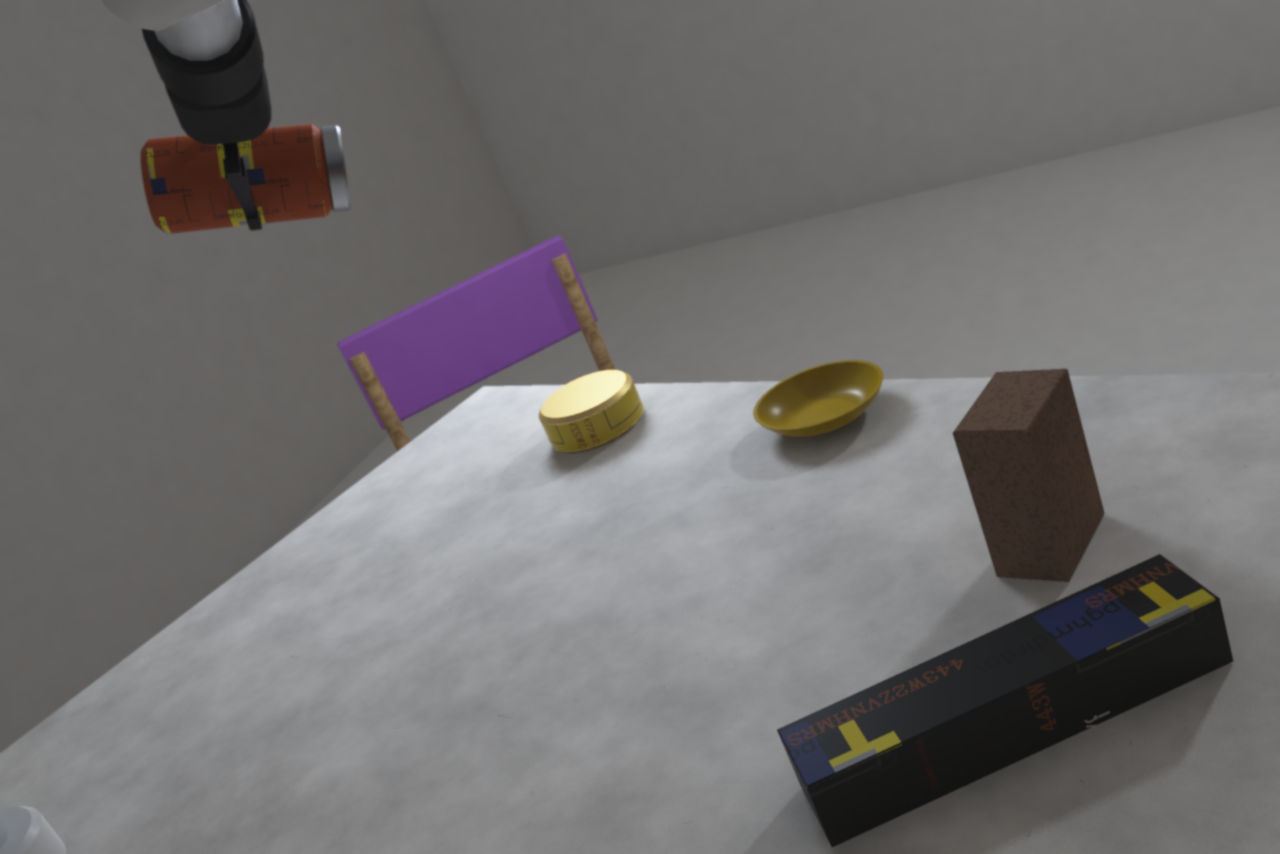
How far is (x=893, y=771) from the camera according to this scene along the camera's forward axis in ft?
1.650

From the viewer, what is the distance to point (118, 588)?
3.163m

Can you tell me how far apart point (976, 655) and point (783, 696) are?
0.389 ft

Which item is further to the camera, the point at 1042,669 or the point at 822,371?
the point at 822,371

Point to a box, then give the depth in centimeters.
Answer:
(1005, 696), 50.1 centimeters

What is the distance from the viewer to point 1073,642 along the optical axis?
0.513m

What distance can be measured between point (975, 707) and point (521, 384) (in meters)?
3.631

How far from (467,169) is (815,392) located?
403.8cm

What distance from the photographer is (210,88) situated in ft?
2.357

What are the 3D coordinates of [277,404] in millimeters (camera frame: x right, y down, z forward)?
(-1133, -70, 3720)

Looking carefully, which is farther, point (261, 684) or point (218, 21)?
point (261, 684)

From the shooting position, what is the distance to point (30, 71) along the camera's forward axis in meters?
3.144

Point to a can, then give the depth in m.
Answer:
(591, 411), 0.962 m

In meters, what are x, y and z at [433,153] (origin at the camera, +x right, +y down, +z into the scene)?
(-0.790, -1.046, 4.555)

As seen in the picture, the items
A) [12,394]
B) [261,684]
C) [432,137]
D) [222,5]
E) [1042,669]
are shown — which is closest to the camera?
[1042,669]

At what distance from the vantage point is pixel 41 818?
72.4 centimetres

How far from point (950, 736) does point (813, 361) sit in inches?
112.95

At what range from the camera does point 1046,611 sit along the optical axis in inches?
21.14

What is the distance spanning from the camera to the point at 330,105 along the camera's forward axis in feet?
13.464
